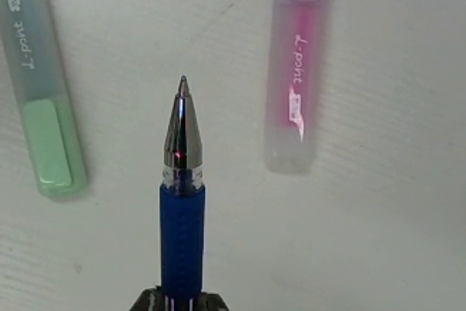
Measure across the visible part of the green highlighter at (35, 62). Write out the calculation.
Actual size ≈ 2.3 cm
Endpoints: (8, 69), (58, 57)
Size in the image = sqrt((58 - 8)^2 + (69 - 57)^2) = 51 px
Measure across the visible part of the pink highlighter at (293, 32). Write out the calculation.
Actual size ≈ 2.2 cm
Endpoints: (272, 31), (322, 34)
Size in the image = sqrt((322 - 272)^2 + (34 - 31)^2) = 50 px
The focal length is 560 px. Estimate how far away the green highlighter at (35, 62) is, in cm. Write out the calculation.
Depth = focal length * actual size / size in the image = 560 * 2.3 / 51 = 25.3 cm
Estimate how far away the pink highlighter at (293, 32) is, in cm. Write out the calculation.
Depth = focal length * actual size / size in the image = 560 * 2.2 / 50 = 24.6 cm
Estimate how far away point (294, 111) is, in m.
0.256
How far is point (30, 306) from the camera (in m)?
0.289
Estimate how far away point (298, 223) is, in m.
0.279
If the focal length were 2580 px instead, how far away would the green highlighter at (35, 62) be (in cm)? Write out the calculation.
Depth = focal length * actual size / size in the image = 2580 * 2.3 / 51 = 116.4 cm
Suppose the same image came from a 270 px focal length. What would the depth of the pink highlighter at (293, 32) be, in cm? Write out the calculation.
Depth = focal length * actual size / size in the image = 270 * 2.2 / 50 = 11.9 cm
